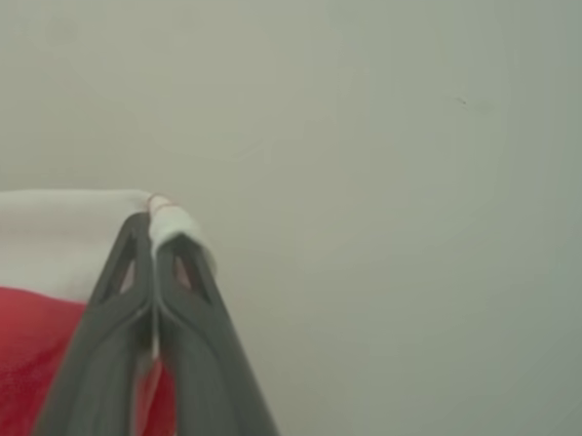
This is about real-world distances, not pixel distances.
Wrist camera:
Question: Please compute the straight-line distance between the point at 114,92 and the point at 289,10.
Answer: 18 cm

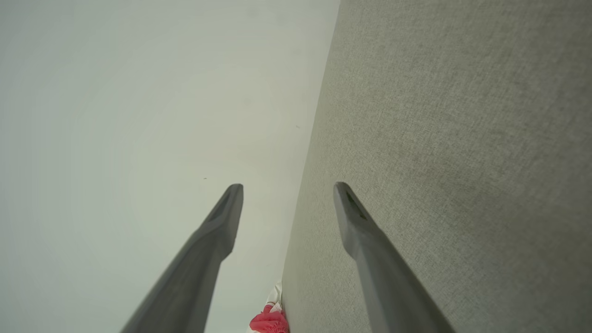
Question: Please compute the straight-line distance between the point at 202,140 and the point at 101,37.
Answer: 29 cm

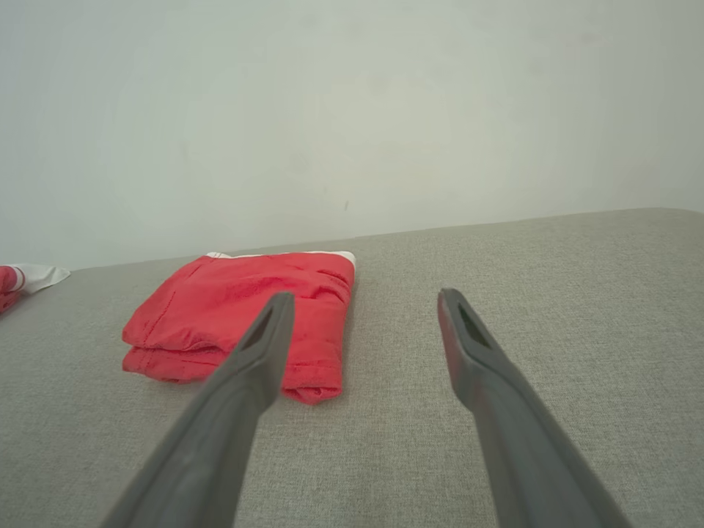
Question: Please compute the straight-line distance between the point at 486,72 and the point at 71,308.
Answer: 63 cm

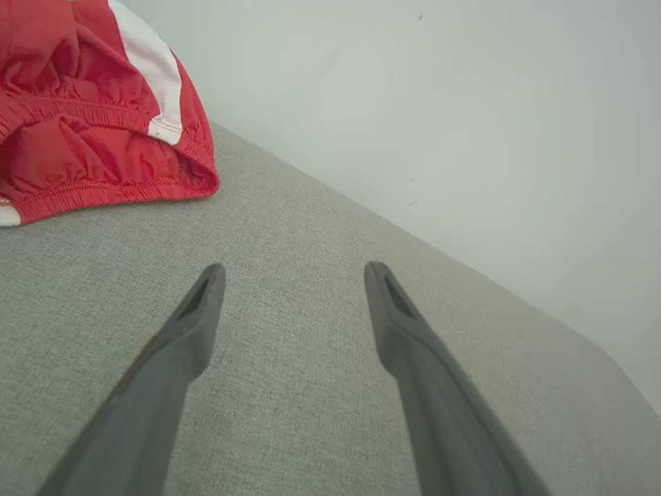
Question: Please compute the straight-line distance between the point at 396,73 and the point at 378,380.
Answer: 50 cm

